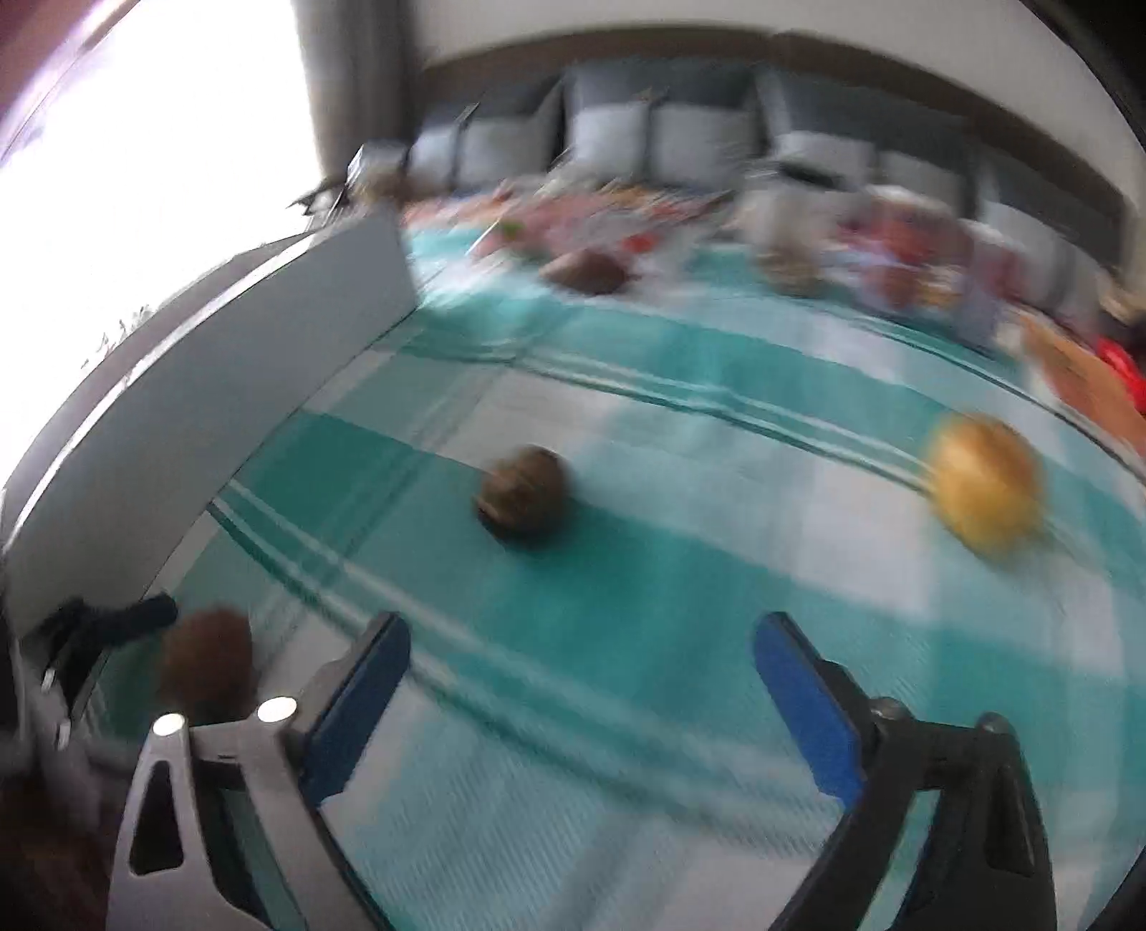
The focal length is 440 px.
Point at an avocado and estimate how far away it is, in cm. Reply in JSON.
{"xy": [521, 500], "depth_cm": 16.6}
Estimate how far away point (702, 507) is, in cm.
18.1
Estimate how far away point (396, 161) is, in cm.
109.9
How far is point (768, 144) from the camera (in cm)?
78.8
